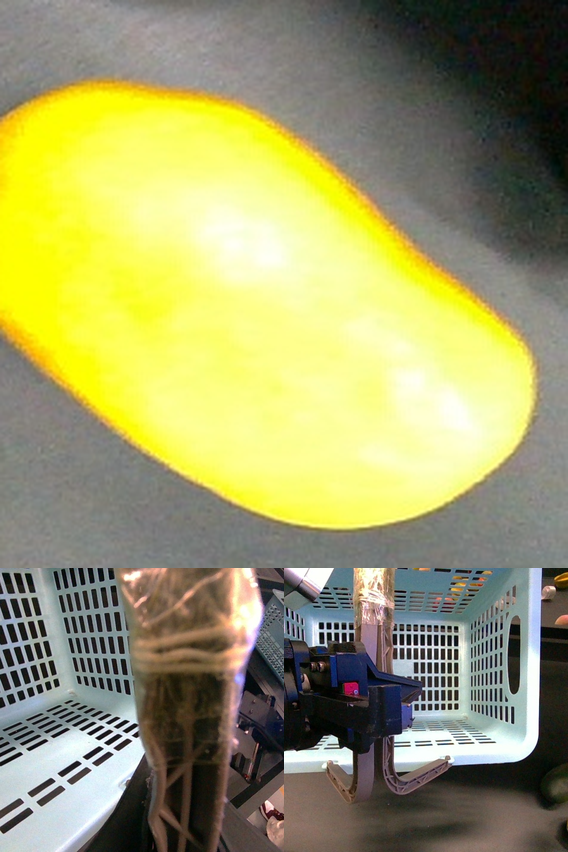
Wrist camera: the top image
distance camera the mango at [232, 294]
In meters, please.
0.160 meters.
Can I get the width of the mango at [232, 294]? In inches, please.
2.5 inches.
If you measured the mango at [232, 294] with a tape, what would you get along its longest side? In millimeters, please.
110 millimeters.
